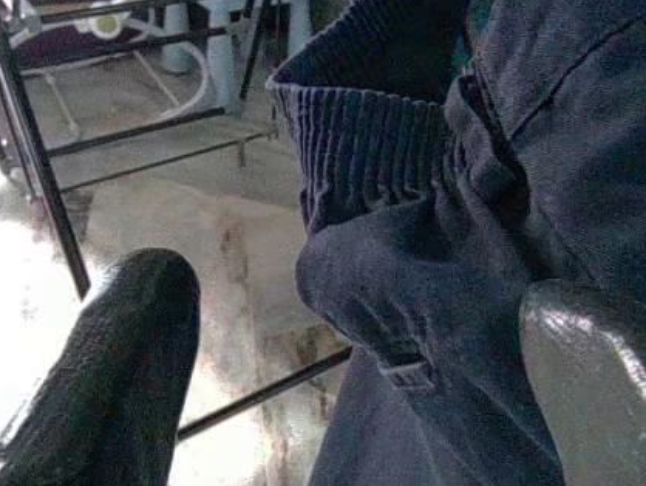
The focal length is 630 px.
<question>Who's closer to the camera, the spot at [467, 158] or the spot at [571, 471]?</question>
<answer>The spot at [571, 471].</answer>
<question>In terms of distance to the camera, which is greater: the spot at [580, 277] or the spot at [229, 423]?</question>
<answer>The spot at [229, 423].</answer>
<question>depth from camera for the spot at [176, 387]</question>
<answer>About 8.6 cm.</answer>
